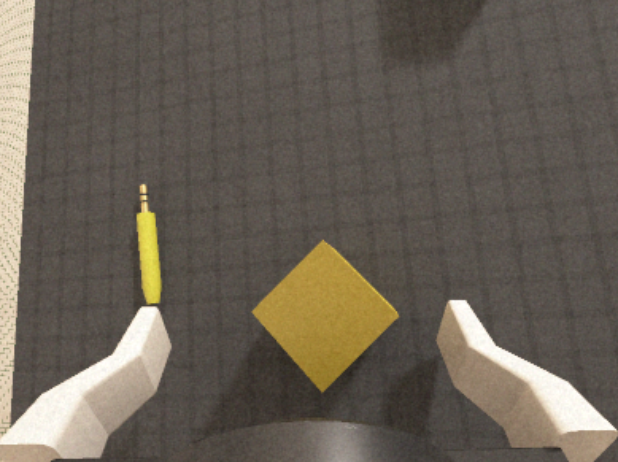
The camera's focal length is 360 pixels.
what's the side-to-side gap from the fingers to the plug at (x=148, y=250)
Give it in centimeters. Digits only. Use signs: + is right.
-6.7
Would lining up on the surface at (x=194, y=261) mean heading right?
No
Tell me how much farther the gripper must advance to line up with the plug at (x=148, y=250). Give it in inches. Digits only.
1.6
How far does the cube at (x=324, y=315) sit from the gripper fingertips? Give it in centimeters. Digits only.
1.6
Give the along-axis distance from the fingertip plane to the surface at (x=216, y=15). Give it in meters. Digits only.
0.122
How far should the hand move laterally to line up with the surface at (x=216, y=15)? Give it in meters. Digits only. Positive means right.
-0.041
